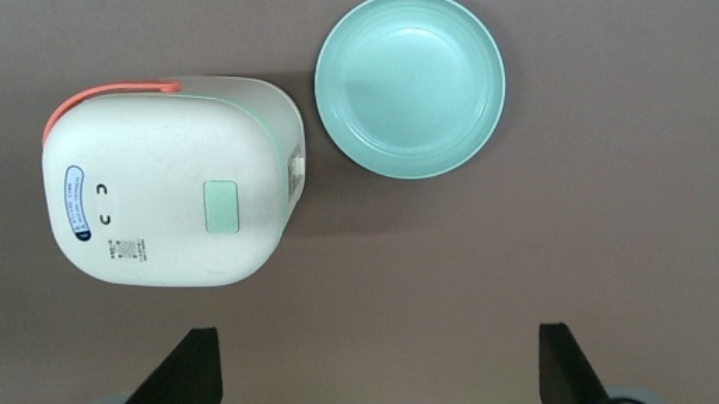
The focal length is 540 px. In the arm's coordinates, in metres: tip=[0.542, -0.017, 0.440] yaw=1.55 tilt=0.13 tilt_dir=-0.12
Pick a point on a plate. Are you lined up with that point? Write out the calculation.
Plate: at (410, 77)
Spot straight below the gripper: (416, 79)
Offset right in the picture ~ -0.006 m
Offset up in the picture ~ 0.003 m
Picture right, in the arm's axes = (cos(yaw), sin(yaw)) = (cos(1.55), sin(1.55)) = (0.021, 1.000)
Picture up, in the arm's axes = (-sin(yaw), cos(yaw)) = (-1.000, 0.021)
Move = offset right * picture right + offset up * picture up = -0.006 * (0.021, 1.000) + 0.003 * (-1.000, 0.021) = (-0.003, -0.006) m
Goal = tip + move = (0.542, -0.017) + (-0.003, -0.006) = (0.539, -0.023) m
Distance to move = sqrt((-0.003)**2 + (-0.006)**2) = 0.007 m
Lined up (within 0.02 m)? 0.007 < 0.02, so yes
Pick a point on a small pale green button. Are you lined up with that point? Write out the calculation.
Small pale green button: at (221, 195)
Spot straight below the gripper: (416, 79)
Offset right in the picture ~ -0.152 m
Offset up in the picture ~ -0.059 m
Picture right, in the arm's axes = (cos(yaw), sin(yaw)) = (cos(1.55), sin(1.55)) = (0.021, 1.000)
Picture up, in the arm's axes = (-sin(yaw), cos(yaw)) = (-1.000, 0.021)
Move = offset right * picture right + offset up * picture up = -0.152 * (0.021, 1.000) + (-0.059) * (-1.000, 0.021) = (0.056, -0.153) m
Goal = tip + move = (0.542, -0.017) + (0.056, -0.153) = (0.598, -0.170) m
Distance to move = sqrt(0.056**2 + (-0.153)**2) = 0.163 m
Lined up (within 0.02 m)? 0.163 >= 0.02, so no
